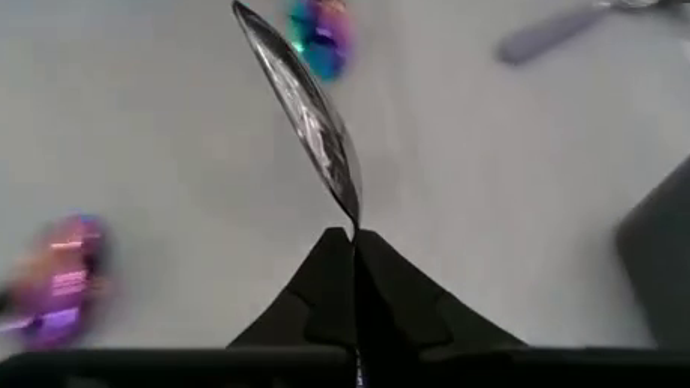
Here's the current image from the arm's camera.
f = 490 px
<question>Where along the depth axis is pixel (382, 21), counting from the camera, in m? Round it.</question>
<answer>0.34 m</answer>
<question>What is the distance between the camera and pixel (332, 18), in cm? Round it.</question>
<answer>31 cm</answer>
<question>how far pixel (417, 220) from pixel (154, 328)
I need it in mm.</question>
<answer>145 mm</answer>
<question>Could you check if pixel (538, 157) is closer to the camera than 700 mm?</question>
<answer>yes</answer>
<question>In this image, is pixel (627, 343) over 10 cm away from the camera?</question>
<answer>yes</answer>
